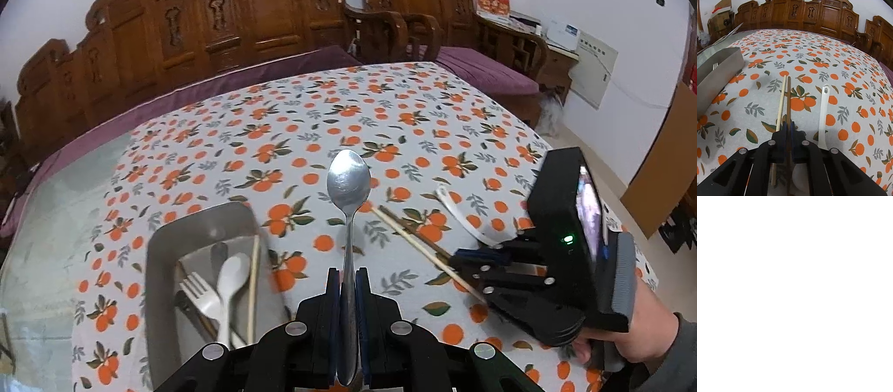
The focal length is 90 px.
Depth check: which is nearer the camera, the spot at (821, 154) or the spot at (820, 43)?
The spot at (821, 154).
Q: distance between the white plastic spoon at pixel (823, 113) and the light chopstick at pixel (781, 102)?
Roughly 71 mm.
What's the depth to the spot at (734, 44)?
Roughly 361 mm.
For the log: distance between the tray at pixel (713, 78) and the dark brown chopstick at pixel (788, 96)?
Roughly 163 mm.
